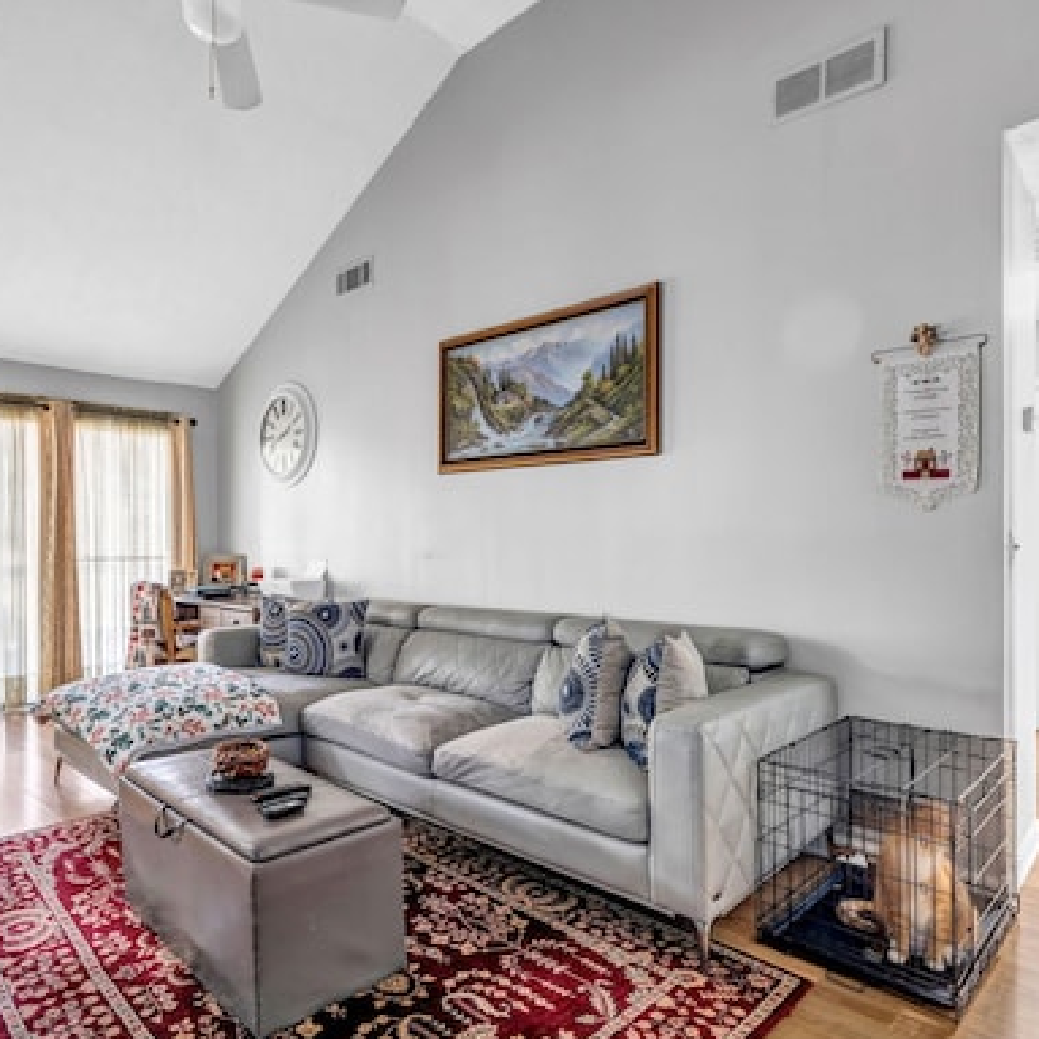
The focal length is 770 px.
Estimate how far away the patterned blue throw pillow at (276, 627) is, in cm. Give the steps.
Opposite edges: (276, 594), (268, 667)
Actual span ~ 40.7 cm
Apparent span = sqrt((276 - 268)**2 + (667 - 594)**2) = 73 px
Depth = focal length * actual span / apparent span = 770 * 40.7 / 73 = 429.3 cm
